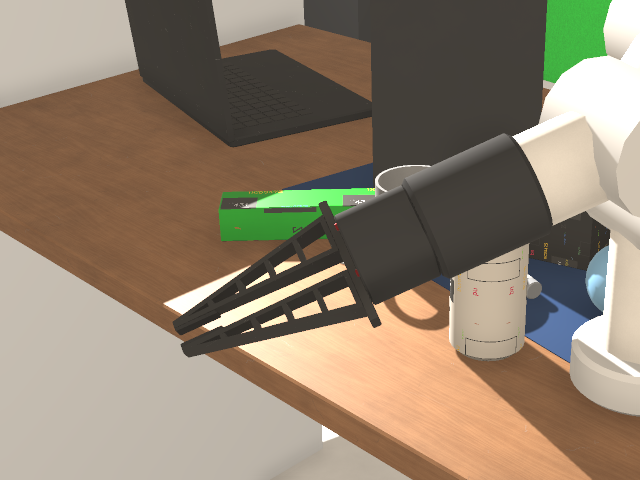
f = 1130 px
**Question:** Would you say the point at (x=391, y=234) sits under 400 mm away from the camera? Return a boolean.
**Answer:** False

**Question:** From the laptop located at (x=252, y=79), how far is the point at (x=584, y=307)?
**Answer:** 728 mm

**Question:** Which is the more faraway one, the point at (x=399, y=145) or the laptop located at (x=252, y=79)?
**Answer:** The laptop located at (x=252, y=79)

**Question:** For this image, is the point at (x=185, y=296) less than 440 mm away from the camera? Return a boolean.
**Answer:** False

**Question:** Is the point at (x=269, y=165) at a shallower depth than the point at (x=301, y=338)? Return a boolean.
**Answer:** False

**Question:** Is the point at (x=584, y=307) further away from the camera than the point at (x=293, y=469)? Return a boolean.
**Answer:** False

**Question:** What's the length of the vector from the point at (x=391, y=234) to the point at (x=185, y=296)?
**Answer:** 398 mm

**Question:** Give me the direct distance from the point at (x=269, y=165) to the point at (x=301, y=338).
**Answer:** 398 mm

